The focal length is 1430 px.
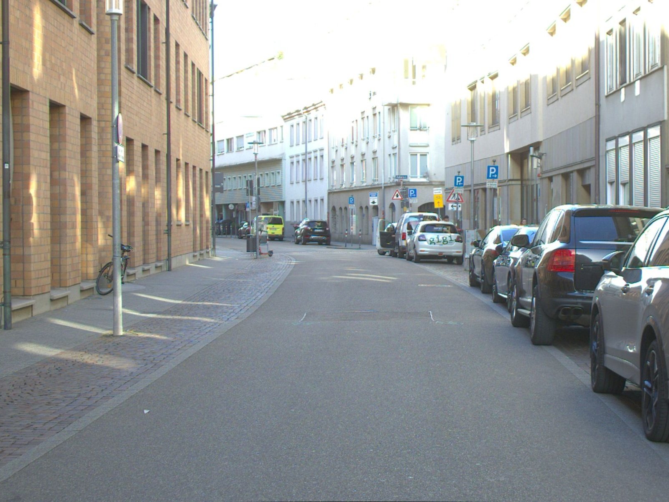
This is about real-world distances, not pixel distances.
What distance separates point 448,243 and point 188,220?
9.67m

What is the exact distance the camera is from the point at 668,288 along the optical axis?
31.3 ft

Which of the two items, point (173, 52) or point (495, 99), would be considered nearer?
point (173, 52)

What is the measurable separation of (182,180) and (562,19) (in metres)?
12.3

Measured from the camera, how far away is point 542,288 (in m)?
18.6

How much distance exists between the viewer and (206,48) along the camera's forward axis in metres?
52.1

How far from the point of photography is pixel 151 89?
3620 cm

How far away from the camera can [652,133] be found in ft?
92.5

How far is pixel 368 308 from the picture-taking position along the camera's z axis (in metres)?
22.8

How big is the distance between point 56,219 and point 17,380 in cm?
966

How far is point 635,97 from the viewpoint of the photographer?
3025cm

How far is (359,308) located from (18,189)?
5.90 meters

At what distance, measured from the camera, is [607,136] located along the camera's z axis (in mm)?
33945

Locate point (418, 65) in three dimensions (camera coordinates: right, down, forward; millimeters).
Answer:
(4636, -10151, 78923)

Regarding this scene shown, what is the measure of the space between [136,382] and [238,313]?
9298mm

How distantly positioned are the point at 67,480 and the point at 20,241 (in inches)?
468

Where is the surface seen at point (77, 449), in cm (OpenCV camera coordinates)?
(-172, 132, 962)

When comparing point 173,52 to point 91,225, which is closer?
point 91,225

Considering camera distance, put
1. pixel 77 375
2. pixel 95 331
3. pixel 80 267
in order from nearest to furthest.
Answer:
pixel 77 375, pixel 95 331, pixel 80 267

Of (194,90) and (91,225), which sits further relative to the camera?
(194,90)

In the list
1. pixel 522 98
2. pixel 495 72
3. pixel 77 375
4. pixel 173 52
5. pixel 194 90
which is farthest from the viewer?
pixel 495 72

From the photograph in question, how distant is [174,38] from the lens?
41.6 m

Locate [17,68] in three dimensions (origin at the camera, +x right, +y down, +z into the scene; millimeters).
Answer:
(-4374, -2501, 19854)
